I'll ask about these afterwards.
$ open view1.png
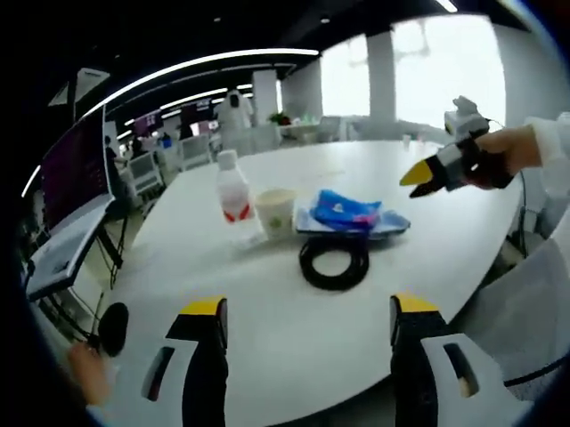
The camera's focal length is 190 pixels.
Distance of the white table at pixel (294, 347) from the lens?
7.2 in.
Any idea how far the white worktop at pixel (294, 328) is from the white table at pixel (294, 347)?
1.0 in.
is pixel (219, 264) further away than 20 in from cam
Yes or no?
No.
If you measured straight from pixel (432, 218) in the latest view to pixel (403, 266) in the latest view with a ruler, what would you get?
8.0 in.
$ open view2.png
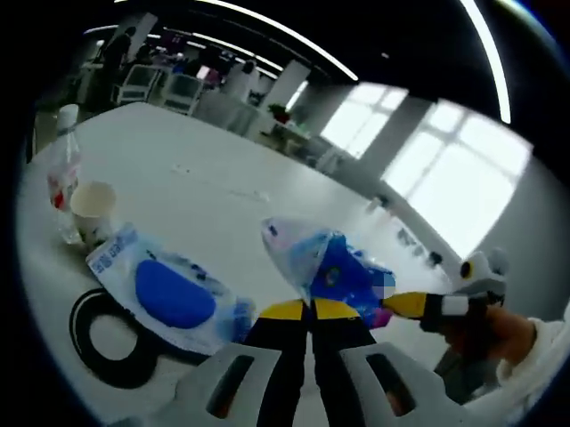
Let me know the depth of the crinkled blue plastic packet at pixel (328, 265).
5.4 in.
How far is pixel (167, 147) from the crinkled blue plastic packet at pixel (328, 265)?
22.2 in.
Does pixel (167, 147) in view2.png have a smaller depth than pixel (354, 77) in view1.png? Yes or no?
Yes.
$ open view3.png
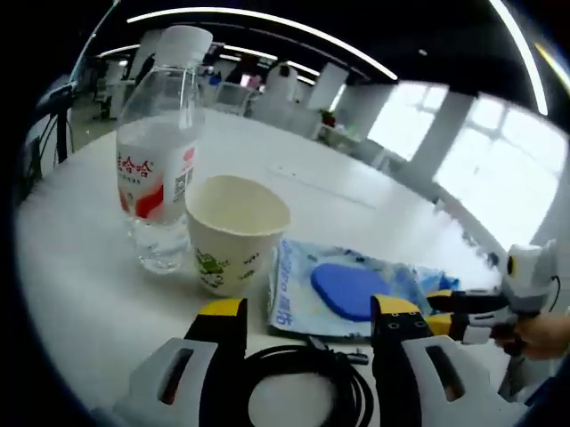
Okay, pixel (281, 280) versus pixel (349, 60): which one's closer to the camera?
Pixel (281, 280).
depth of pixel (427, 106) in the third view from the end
73.1 in.
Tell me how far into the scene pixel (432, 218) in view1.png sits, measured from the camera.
15.2 in.
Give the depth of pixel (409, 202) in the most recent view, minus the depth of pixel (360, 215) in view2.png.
-6.1 in.
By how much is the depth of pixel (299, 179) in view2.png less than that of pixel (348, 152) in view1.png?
5.2 in.
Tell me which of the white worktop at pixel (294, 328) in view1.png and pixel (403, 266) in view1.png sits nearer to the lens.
The white worktop at pixel (294, 328) in view1.png.
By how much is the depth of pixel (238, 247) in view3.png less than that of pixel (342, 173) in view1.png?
22.6 in.
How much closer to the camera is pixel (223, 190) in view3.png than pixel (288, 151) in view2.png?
116.1 in.
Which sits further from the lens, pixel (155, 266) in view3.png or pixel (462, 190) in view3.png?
Pixel (462, 190) in view3.png.
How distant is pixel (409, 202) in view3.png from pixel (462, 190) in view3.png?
76.4 in.
